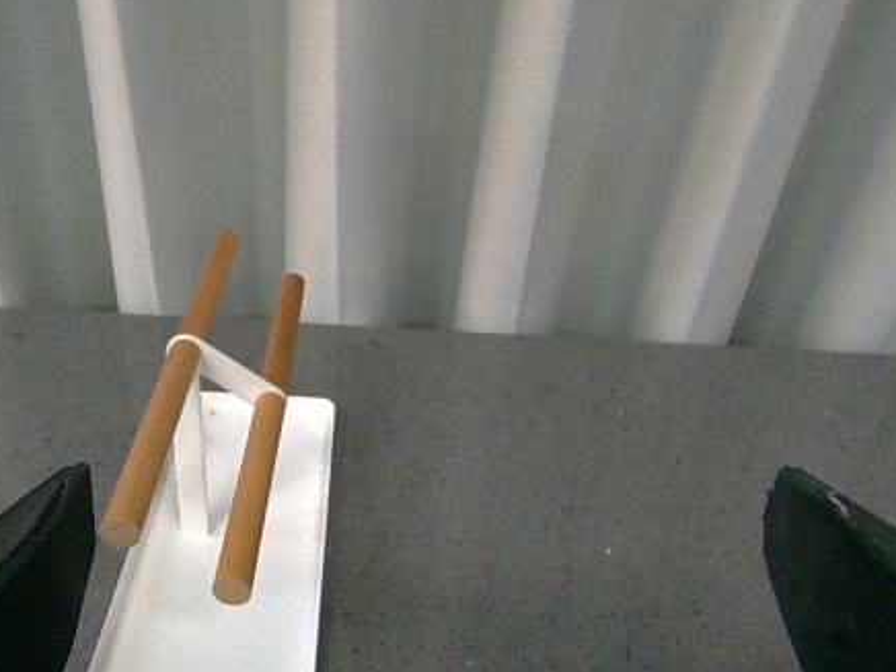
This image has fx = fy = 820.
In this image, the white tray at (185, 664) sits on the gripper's left.
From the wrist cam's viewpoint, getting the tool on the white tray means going down.
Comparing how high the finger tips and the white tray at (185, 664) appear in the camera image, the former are higher.
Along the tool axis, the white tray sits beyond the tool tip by 19.0 cm.
